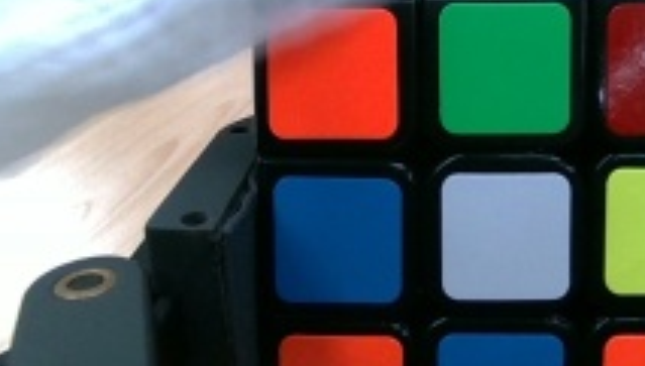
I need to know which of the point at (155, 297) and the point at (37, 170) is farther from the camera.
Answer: the point at (37, 170)
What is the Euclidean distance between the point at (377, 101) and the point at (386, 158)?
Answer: 0.7 centimeters
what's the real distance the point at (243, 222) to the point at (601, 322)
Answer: 4.6 centimeters
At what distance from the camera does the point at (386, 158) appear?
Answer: 8.2 centimeters
